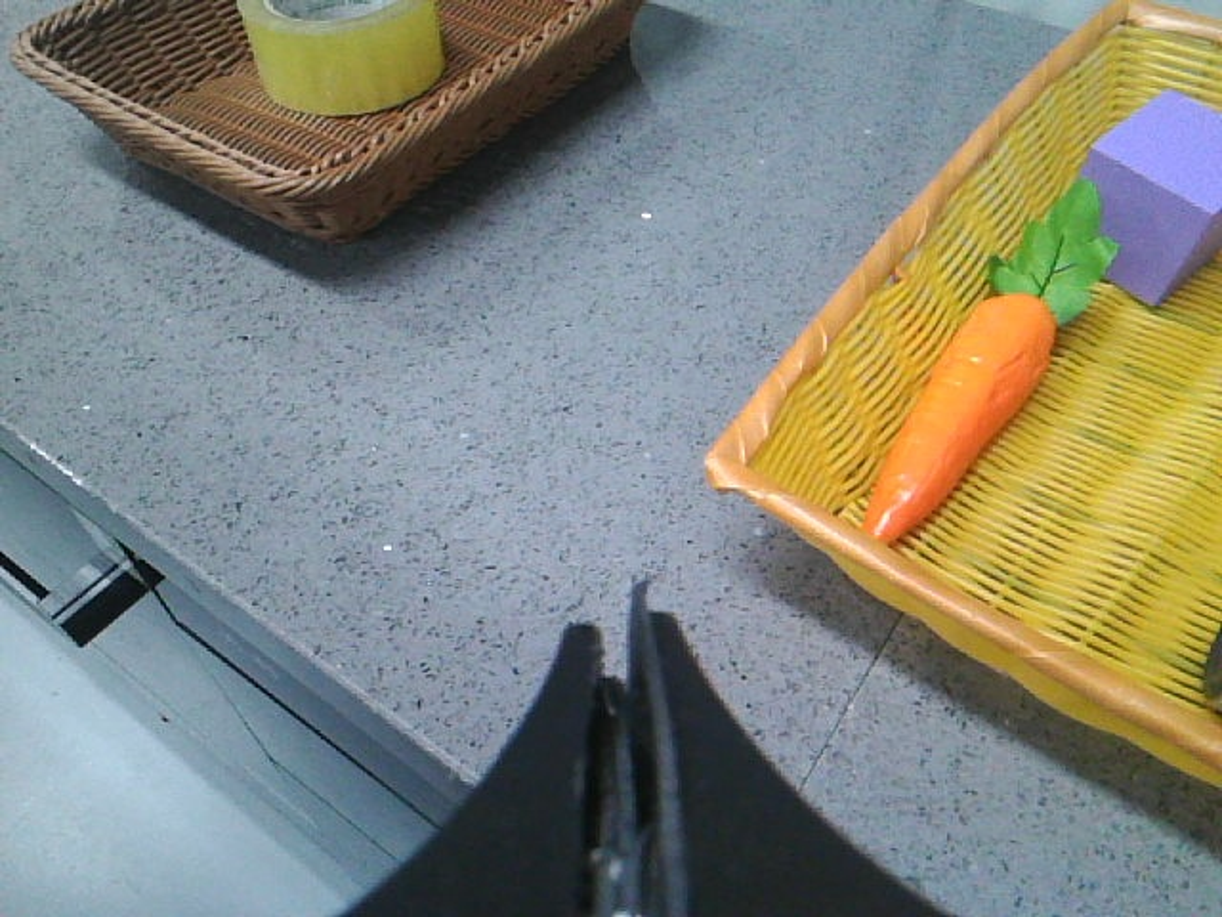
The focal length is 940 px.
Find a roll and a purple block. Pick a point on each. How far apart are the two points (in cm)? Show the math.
Roll: at (329, 56), depth ≈ 51.9 cm
Purple block: at (1156, 167), depth ≈ 40.7 cm
Difference across the image ≈ 39.9 cm
Depth difference = 51.9 − 40.7 = 11.2 cm
Total distance = √(difference across the image² + depth difference²) = √(39.9² + 11.2²) = 41.4 cm
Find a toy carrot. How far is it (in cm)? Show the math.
Location: (990, 367)
Edges: (951, 340), (1034, 391)
Apparent span = √((1034 − 951)² + (391 − 340)²) = 97 px
Real span ≈ 3.8 cm
Distance from the camera = focal length × real span / apparent span = 940 × 3.8 / 97 = 36.8 cm
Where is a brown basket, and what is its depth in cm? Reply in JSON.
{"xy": [159, 71], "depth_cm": 56.2}
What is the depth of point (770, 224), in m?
0.506
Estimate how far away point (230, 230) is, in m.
0.504
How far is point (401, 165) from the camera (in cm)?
46.5
